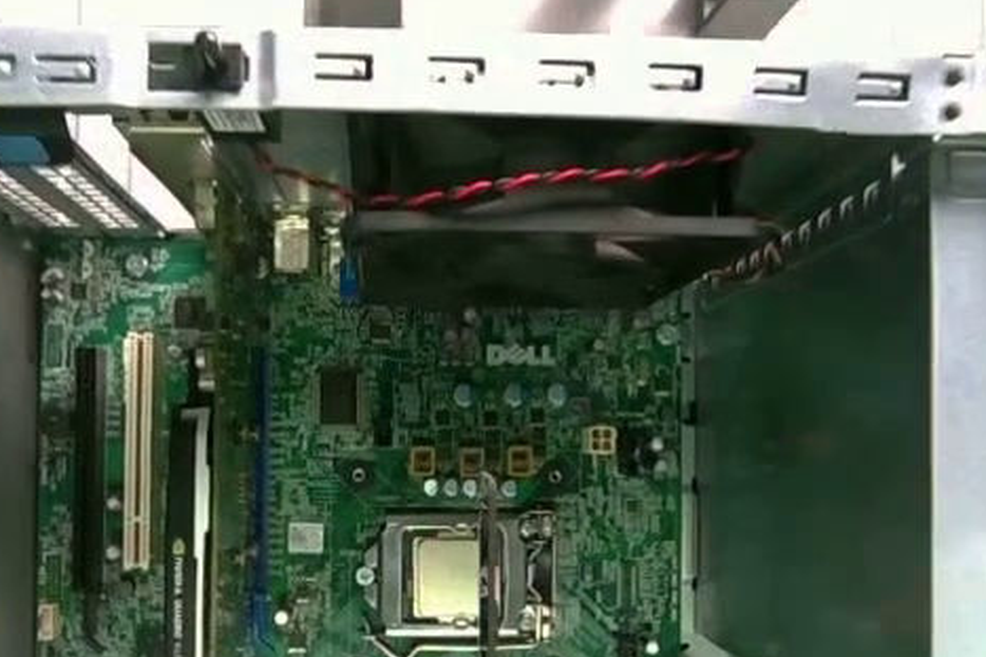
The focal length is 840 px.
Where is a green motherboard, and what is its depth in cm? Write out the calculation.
Position in the image: (359, 425)
Endpoints: (39, 552), (677, 560)
Size in pixels = sqrt((677 - 39)^2 + (560 - 552)^2) = 638 px
Actual size ≈ 24.2 cm
Distance = focal length * actual size / size in pixels = 840 * 24.2 / 638 = 31.9 cm
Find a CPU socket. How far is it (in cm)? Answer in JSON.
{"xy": [421, 569], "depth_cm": 31.3}
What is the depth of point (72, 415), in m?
0.307
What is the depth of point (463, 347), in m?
0.320
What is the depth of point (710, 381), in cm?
31.7
